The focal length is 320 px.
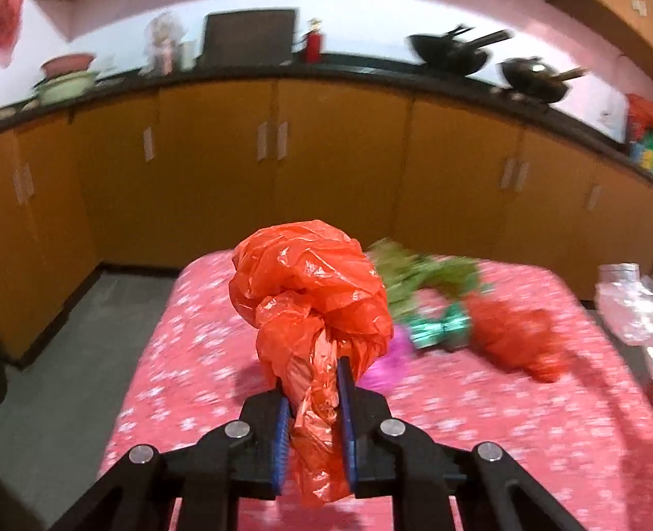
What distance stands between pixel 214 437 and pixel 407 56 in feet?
4.997

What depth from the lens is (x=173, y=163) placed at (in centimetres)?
89.0

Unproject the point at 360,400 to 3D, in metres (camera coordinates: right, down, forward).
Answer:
(0.010, 0.039, 0.087)

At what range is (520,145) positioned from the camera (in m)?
0.824

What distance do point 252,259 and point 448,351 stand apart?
233 millimetres

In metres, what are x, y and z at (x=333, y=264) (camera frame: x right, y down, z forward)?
(0.003, -0.001, 0.119)

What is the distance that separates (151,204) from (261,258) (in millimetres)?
1040

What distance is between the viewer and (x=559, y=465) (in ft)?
0.555

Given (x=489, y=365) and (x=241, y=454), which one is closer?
(x=241, y=454)

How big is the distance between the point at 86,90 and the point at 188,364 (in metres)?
1.461

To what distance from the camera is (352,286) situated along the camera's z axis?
0.113 metres

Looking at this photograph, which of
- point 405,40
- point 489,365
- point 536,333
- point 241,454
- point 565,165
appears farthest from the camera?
point 405,40

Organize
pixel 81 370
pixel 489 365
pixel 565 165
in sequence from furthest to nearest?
1. pixel 565 165
2. pixel 81 370
3. pixel 489 365

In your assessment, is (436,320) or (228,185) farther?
(228,185)

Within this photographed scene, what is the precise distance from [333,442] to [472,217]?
1.028 metres

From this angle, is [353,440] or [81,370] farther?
[81,370]

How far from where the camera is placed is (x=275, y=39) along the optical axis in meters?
1.102

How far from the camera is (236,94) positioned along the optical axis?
0.785 metres

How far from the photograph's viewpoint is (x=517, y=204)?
0.931 m

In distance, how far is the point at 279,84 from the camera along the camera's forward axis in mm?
772

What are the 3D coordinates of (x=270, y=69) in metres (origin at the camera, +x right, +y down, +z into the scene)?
(-0.149, -0.541, 0.744)

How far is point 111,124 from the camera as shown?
803 millimetres

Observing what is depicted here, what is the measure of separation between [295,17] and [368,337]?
4.805ft
